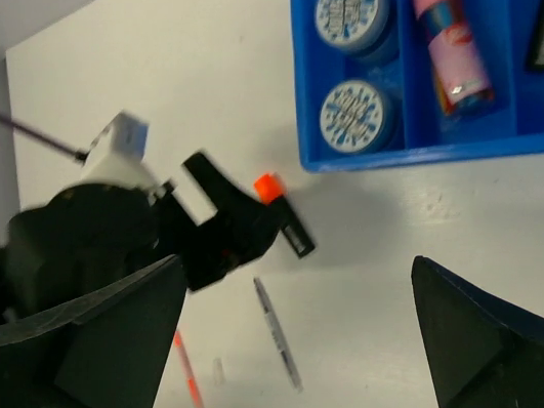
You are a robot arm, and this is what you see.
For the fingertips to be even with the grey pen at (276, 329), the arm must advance 4.9 inches.
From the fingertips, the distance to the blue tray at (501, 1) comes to 13.1 inches.
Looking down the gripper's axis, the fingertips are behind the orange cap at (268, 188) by 9.4 inches.
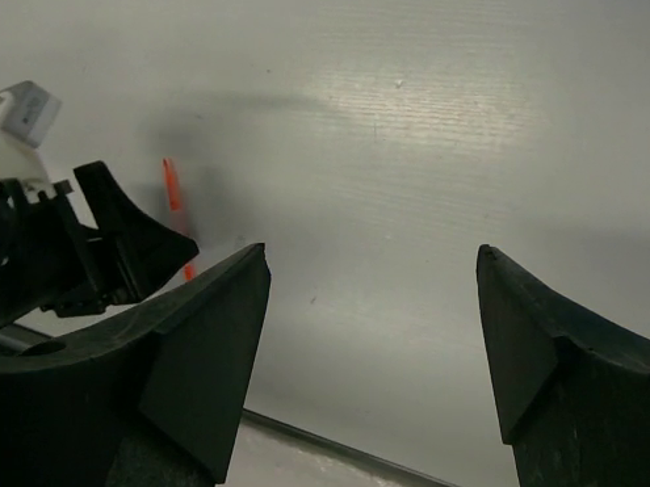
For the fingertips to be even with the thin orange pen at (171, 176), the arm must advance 8.3 inches.
